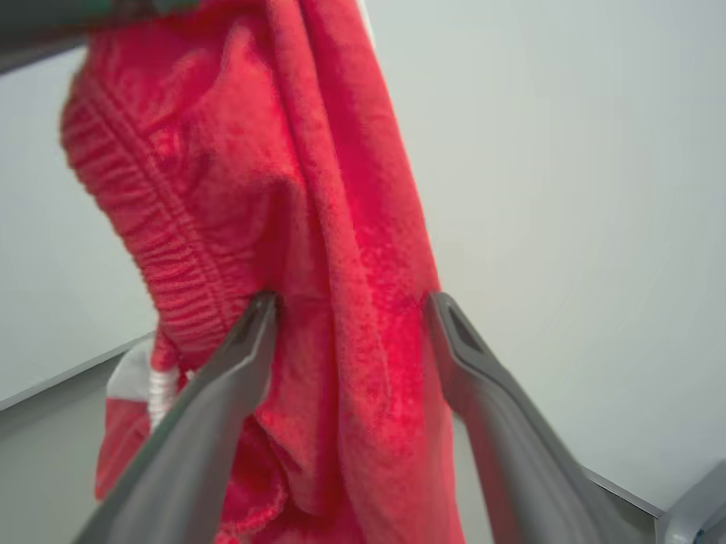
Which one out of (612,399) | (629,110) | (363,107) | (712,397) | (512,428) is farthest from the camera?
(612,399)

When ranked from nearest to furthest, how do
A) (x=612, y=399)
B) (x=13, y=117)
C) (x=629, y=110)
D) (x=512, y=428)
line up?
(x=512, y=428) → (x=13, y=117) → (x=629, y=110) → (x=612, y=399)

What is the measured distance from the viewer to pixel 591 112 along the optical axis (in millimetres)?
492

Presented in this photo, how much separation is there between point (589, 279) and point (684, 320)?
0.410ft

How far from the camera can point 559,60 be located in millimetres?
488

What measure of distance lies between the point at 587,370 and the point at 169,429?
675 millimetres

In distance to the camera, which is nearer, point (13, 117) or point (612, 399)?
point (13, 117)

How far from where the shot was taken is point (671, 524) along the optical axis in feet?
1.914

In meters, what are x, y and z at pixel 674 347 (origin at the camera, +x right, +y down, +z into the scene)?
(0.433, 0.105, 0.532)

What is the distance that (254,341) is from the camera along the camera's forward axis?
3.47 inches

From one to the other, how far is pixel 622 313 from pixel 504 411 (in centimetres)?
59.2

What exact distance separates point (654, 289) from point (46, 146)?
0.825 metres

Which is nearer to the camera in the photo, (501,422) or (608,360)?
(501,422)

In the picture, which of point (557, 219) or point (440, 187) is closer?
point (557, 219)

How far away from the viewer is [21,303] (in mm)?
488

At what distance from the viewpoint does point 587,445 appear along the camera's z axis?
2.092 feet

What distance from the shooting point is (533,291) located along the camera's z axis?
1.987 ft

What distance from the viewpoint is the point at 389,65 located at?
592 mm

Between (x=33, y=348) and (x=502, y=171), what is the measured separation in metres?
0.763

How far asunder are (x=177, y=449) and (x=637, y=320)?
642 millimetres

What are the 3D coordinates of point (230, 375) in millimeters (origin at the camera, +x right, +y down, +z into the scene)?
(-28, 22, 78)

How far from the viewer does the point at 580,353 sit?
0.599 meters

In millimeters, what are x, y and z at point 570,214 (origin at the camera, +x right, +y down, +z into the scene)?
(296, -82, 545)
